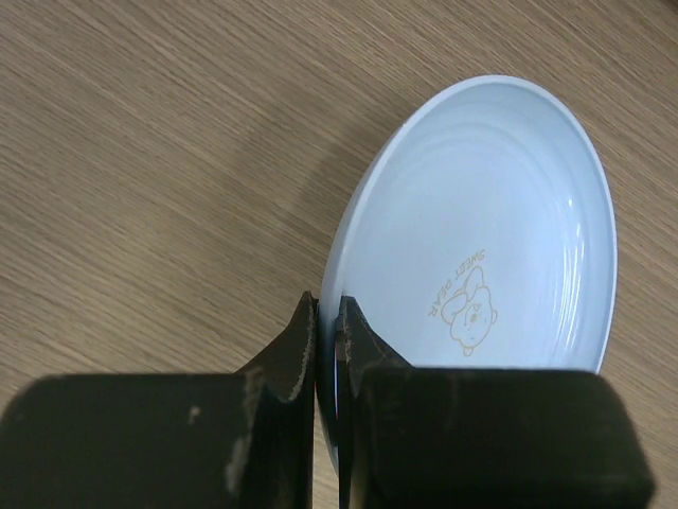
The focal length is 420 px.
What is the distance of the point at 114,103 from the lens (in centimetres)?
20.0

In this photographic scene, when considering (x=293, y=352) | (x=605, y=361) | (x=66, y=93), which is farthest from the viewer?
(x=605, y=361)

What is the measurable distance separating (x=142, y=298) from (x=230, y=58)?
128 millimetres

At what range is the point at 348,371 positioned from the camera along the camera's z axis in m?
0.084

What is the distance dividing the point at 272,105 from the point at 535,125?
5.09 inches

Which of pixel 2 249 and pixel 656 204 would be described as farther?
pixel 656 204

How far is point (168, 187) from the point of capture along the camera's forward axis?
0.203 metres

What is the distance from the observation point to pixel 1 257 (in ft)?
0.616

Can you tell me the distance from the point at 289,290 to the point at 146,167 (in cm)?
9.2

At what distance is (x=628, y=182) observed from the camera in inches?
10.06

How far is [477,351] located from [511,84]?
126mm

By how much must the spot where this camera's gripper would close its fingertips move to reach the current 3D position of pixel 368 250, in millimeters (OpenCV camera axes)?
(14, -21, 9)

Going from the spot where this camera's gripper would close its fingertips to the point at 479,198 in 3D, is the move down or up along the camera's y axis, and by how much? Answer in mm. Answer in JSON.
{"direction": "up", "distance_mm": 46}

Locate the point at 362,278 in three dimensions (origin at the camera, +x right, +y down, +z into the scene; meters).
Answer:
(0.009, 0.008, 0.158)

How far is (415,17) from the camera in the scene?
0.763 ft

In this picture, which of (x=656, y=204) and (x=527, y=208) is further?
(x=656, y=204)

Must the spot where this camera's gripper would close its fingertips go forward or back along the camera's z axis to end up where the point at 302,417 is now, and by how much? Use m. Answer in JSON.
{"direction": "back", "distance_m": 0.082}

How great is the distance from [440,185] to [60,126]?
179mm

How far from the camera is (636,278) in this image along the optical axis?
254mm

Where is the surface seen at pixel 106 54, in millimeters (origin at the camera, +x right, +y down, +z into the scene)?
(-114, -98, 200)

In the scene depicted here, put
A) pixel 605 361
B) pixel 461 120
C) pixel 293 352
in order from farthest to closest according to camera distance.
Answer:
pixel 605 361, pixel 461 120, pixel 293 352

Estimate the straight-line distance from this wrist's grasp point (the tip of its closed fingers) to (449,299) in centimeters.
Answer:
7.4

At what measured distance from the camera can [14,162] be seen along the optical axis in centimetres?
19.1

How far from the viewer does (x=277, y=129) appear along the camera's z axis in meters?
0.215

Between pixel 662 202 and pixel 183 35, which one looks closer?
pixel 183 35

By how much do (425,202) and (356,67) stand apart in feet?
0.314

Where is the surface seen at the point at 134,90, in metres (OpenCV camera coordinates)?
(-0.101, -0.081, 0.202)
